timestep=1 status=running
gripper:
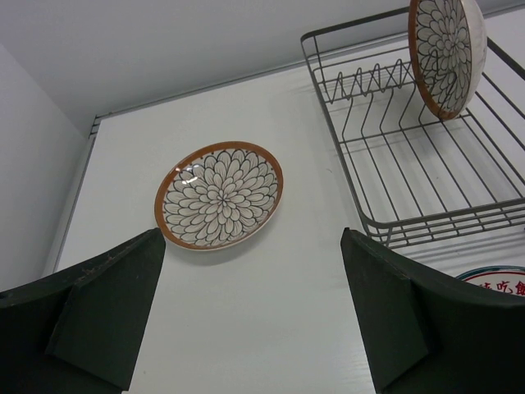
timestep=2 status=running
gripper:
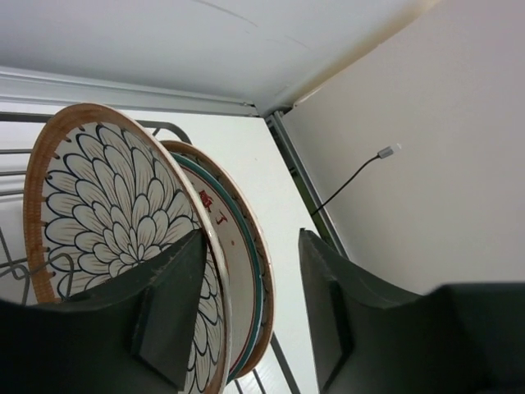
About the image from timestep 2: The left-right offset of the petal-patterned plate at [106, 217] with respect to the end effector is 0.10 m to the left.
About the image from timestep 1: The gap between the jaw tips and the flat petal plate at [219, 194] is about 0.38 m.
